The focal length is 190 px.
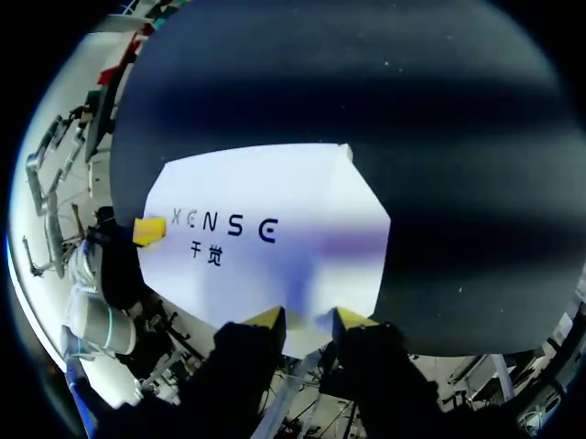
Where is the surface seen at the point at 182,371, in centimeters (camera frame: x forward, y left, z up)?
(198.1, 197.2, -219.2)

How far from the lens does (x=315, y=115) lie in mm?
143

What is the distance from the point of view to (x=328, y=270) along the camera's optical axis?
0.110m

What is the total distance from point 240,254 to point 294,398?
0.998 meters

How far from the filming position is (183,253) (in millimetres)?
141

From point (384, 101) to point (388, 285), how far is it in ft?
0.534

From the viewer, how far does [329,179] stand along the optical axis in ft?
0.364

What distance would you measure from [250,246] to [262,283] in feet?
0.078

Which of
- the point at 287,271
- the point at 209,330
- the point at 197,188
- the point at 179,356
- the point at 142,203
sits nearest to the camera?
the point at 287,271

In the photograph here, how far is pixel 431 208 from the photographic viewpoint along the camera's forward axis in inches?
5.19

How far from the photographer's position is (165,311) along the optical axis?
2239 mm

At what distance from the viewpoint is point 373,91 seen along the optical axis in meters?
0.120

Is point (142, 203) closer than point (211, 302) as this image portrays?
No

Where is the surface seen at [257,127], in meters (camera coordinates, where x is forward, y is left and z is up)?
(0.162, 0.047, 0.104)

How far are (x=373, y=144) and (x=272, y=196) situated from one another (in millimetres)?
91

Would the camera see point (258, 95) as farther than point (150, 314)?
No

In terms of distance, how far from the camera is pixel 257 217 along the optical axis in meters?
0.115

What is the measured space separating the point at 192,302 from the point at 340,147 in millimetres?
165

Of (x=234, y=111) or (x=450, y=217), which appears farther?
(x=234, y=111)

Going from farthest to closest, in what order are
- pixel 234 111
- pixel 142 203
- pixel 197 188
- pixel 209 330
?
pixel 209 330
pixel 142 203
pixel 234 111
pixel 197 188

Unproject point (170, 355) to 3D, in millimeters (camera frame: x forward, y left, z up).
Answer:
(2033, 2173, -1939)

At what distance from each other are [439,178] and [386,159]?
0.048 metres

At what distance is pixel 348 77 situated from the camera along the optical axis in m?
0.122
